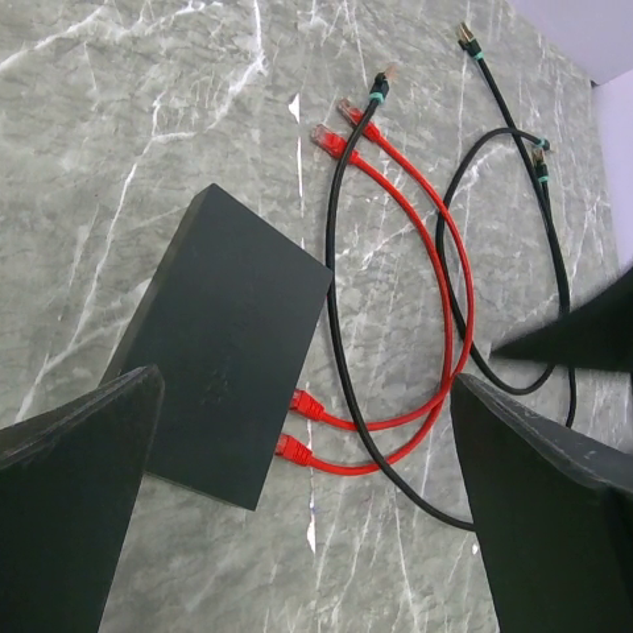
Tell me the distance from the viewpoint to the small red connector at (292, 449). Report lengths in centimetres. Roughly is fine.
Depth: 31 cm.
How far does the red plug at (350, 112) sit from the gripper fingertips? Report lengths in centimetres. Roughly is fine.
Something like 33 cm.
left or right to line up w/ the small red connector at (292, 449)?
The answer is left.
